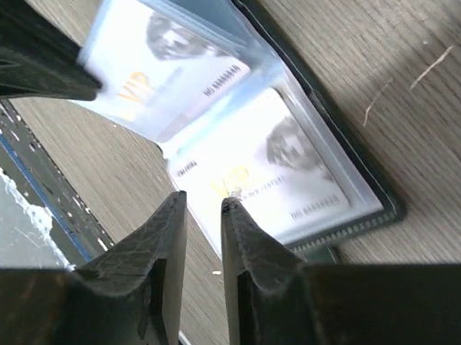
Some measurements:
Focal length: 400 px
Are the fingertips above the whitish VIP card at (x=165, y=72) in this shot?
no
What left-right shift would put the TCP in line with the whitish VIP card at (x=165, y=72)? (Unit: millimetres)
left 16mm
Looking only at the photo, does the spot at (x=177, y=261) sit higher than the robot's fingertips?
no
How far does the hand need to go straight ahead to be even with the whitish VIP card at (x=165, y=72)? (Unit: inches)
2.0in
